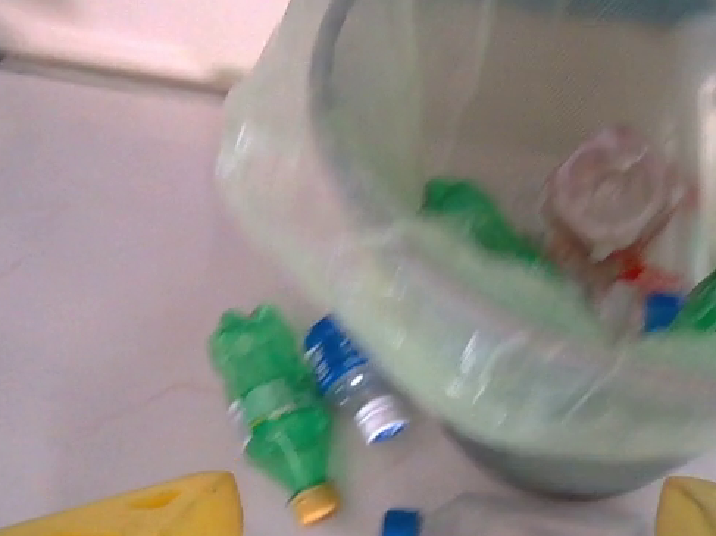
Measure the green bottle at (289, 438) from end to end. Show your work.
Actual size ≈ 15.1 cm
Edge pixels: (244, 315), (320, 520)
Size in the image = sqrt((320 - 244)^2 + (520 - 315)^2) = 219 px
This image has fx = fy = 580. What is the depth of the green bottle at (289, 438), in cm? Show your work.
Depth = focal length * actual size / size in the image = 580 * 15.1 / 219 = 40.0 cm
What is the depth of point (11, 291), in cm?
49.8
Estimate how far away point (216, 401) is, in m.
0.44
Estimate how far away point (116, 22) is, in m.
0.58
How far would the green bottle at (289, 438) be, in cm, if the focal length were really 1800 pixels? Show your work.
Depth = focal length * actual size / size in the image = 1800 * 15.1 / 219 = 124.1 cm
